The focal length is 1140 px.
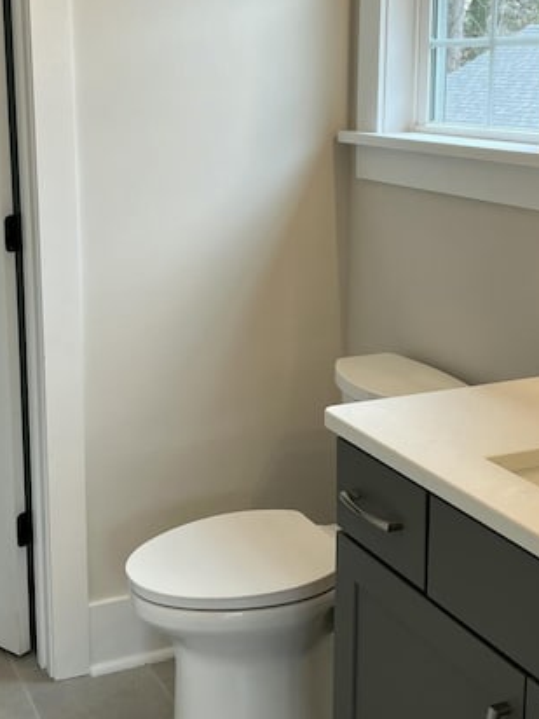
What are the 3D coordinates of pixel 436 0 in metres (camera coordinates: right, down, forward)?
(0.39, -0.84, 2.61)

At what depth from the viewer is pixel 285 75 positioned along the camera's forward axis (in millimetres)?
2745

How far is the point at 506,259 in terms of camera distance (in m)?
2.36

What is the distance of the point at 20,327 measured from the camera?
2716 millimetres

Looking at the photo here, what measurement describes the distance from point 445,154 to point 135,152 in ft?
2.35

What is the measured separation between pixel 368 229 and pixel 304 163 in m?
0.23

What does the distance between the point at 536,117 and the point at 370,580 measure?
3.47ft

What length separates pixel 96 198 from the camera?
102 inches

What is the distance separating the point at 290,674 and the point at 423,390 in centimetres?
66

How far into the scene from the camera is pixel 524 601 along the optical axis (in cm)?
148

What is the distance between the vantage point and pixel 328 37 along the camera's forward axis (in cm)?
277

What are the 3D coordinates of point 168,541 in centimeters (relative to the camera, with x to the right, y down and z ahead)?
(-22, 40, 250)

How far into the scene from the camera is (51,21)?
2428mm

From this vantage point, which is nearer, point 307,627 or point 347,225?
point 307,627

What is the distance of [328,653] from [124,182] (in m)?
1.14

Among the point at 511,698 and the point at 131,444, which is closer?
the point at 511,698

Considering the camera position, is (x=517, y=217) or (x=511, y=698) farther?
(x=517, y=217)

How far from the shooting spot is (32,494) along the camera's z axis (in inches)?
111

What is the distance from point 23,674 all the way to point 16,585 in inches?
8.4

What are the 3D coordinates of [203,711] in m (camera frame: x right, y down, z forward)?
(-0.14, 0.73, 2.42)

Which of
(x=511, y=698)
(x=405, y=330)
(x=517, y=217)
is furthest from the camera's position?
(x=405, y=330)

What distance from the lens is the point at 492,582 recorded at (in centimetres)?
154

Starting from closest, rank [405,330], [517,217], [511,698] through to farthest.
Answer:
[511,698] → [517,217] → [405,330]
